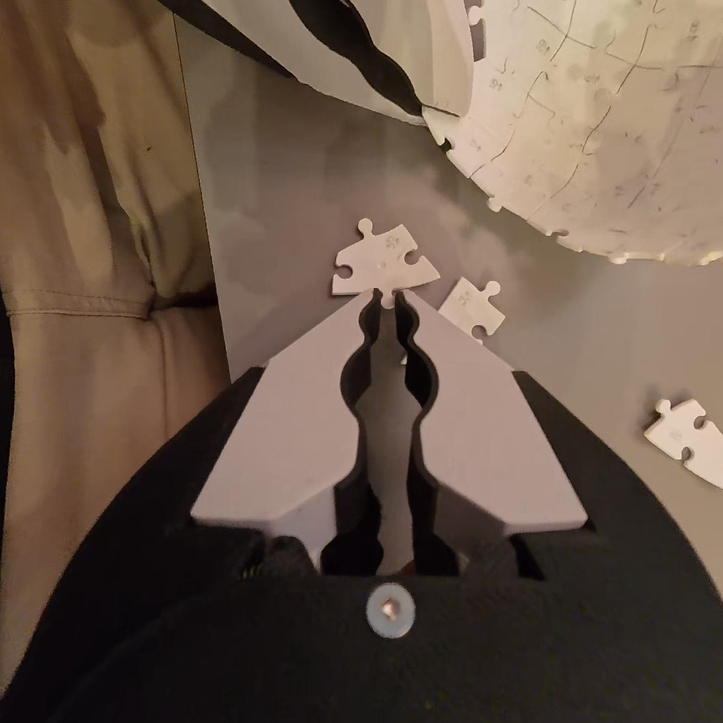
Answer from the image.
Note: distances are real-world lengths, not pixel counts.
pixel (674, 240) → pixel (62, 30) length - 24.1cm
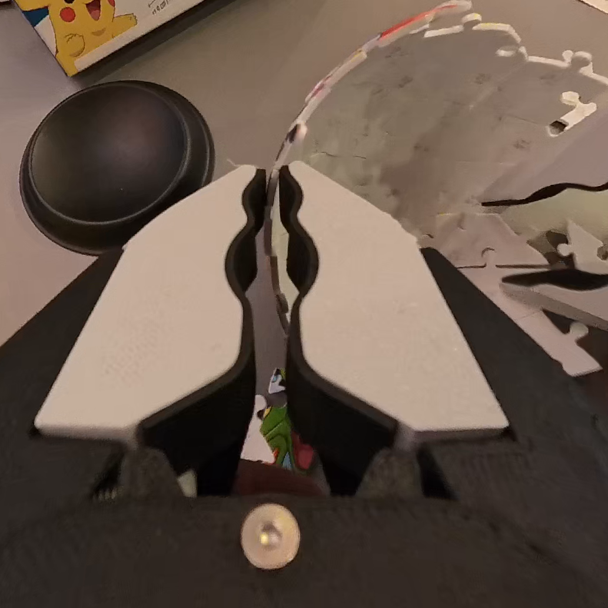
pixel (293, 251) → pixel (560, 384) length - 5.2cm
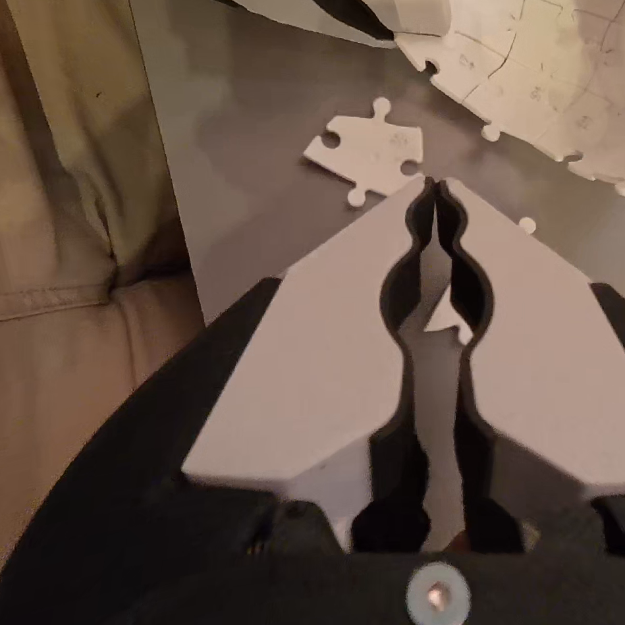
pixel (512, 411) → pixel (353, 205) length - 10.8cm
